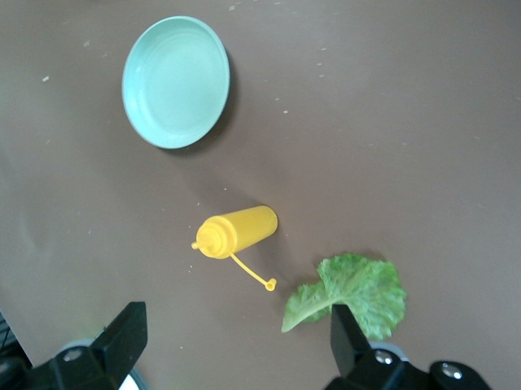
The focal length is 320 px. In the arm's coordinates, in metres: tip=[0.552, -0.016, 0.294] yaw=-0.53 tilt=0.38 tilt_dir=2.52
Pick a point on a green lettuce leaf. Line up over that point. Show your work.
Green lettuce leaf: at (362, 283)
Spot straight below the gripper: (330, 222)
Error right in the picture: about 0.045 m
Error up in the picture: about -0.075 m
Picture right, in the arm's axes = (cos(yaw), sin(yaw)) = (cos(-0.53), sin(-0.53)) = (0.863, -0.506)
Picture up, in the arm's axes = (-sin(yaw), cos(yaw)) = (0.506, 0.863)
Move = error right * picture right + error up * picture up = 0.045 * (0.863, -0.506) + (-0.075) * (0.506, 0.863) = (0.001, -0.087) m
Target = tip + move = (0.552, -0.016) + (0.001, -0.087) = (0.553, -0.103) m
Length of the move = sqrt(0.001^2 + (-0.087)^2) = 0.087 m
Lined up before the move (within 0.02 m)? 0.087 >= 0.02, so no
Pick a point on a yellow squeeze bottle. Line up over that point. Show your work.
Yellow squeeze bottle: at (225, 235)
Spot straight below the gripper: (330, 222)
Error right in the picture: about -0.088 m
Error up in the picture: about 0.005 m, ignoring height (the point only appears below the landing spot because of the viewpoint)
Picture right, in the arm's axes = (cos(yaw), sin(yaw)) = (cos(-0.53), sin(-0.53)) = (0.863, -0.506)
Picture up, in the arm's axes = (-sin(yaw), cos(yaw)) = (0.506, 0.863)
Move = error right * picture right + error up * picture up = -0.088 * (0.863, -0.506) + 0.005 * (0.506, 0.863) = (-0.073, 0.049) m
Target = tip + move = (0.552, -0.016) + (-0.073, 0.049) = (0.479, 0.033) m
Length of the move = sqrt((-0.073)^2 + 0.049^2) = 0.088 m
Lined up before the move (within 0.02 m)? 0.088 >= 0.02, so no
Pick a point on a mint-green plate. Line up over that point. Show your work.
Mint-green plate: at (176, 72)
Spot straight below the gripper: (330, 222)
Error right in the picture: about -0.248 m
Error up in the picture: about 0.233 m
Picture right, in the arm's axes = (cos(yaw), sin(yaw)) = (cos(-0.53), sin(-0.53)) = (0.863, -0.506)
Picture up, in the arm's axes = (-sin(yaw), cos(yaw)) = (0.506, 0.863)
Move = error right * picture right + error up * picture up = -0.248 * (0.863, -0.506) + 0.233 * (0.506, 0.863) = (-0.096, 0.327) m
Target = tip + move = (0.552, -0.016) + (-0.096, 0.327) = (0.456, 0.311) m
Length of the move = sqrt((-0.096)^2 + 0.327^2) = 0.341 m
Lined up before the move (within 0.02 m)? 0.341 >= 0.02, so no
